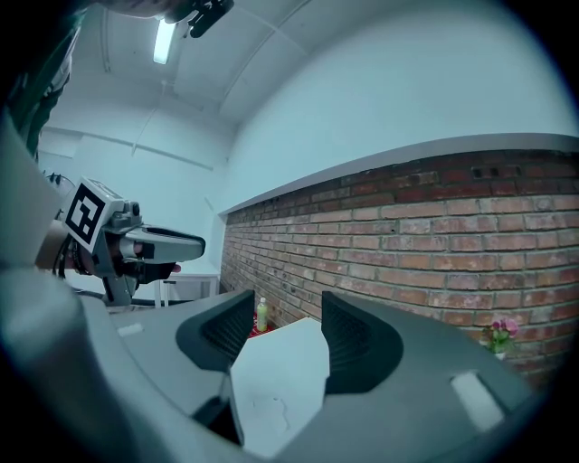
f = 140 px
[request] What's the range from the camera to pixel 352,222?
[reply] 554mm
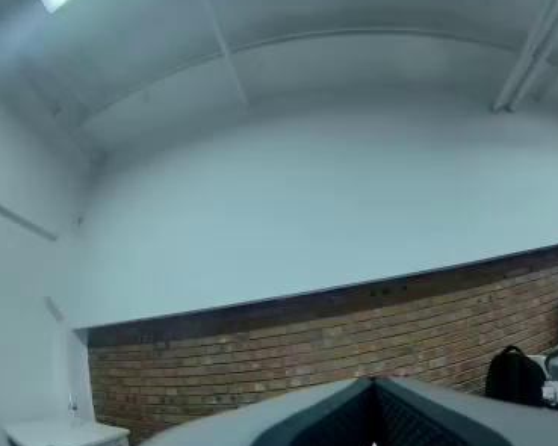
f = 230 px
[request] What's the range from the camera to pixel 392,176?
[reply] 1288mm
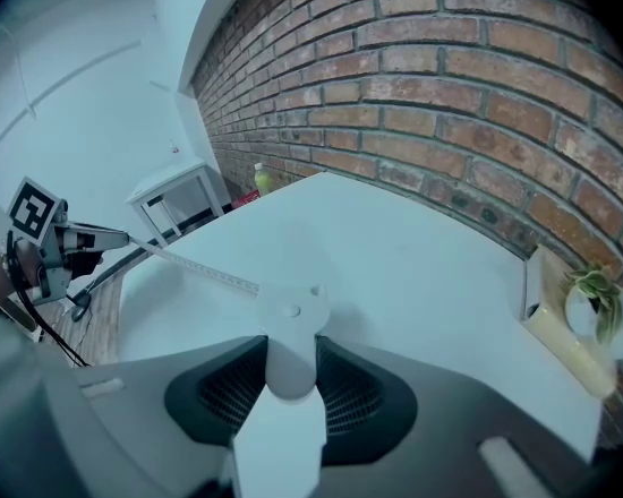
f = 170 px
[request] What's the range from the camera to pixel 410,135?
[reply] 278mm
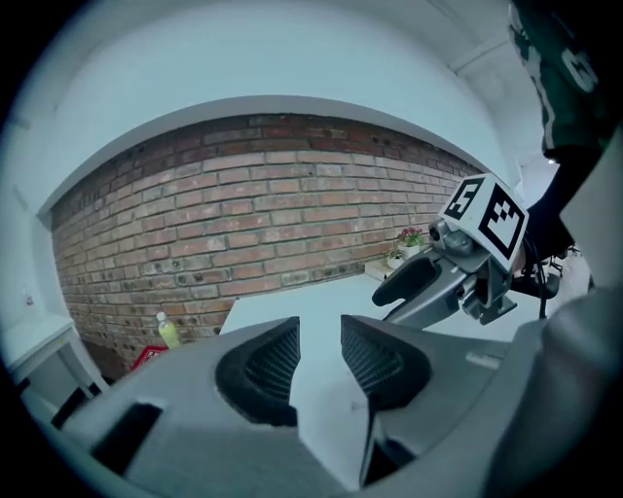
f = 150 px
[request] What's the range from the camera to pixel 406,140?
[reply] 634mm
